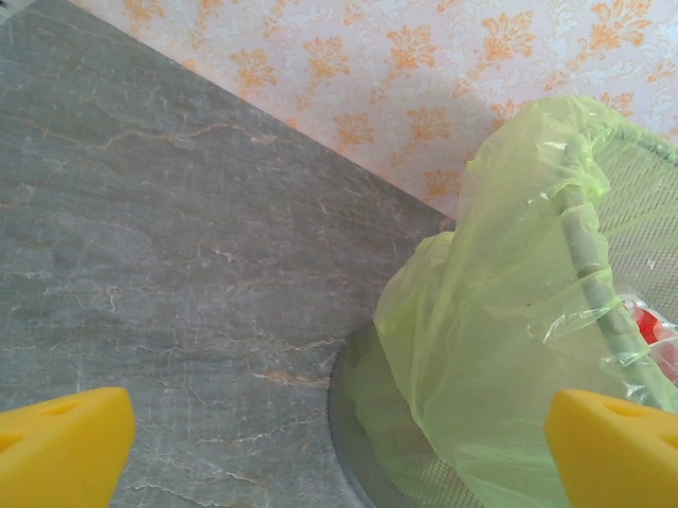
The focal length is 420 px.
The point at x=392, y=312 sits 30cm from the camera.
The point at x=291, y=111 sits 53cm from the camera.
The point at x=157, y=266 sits 37cm from the camera.
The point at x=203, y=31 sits 47cm from the camera.
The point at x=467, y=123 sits 49cm from the camera.
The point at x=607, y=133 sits 24cm from the camera.
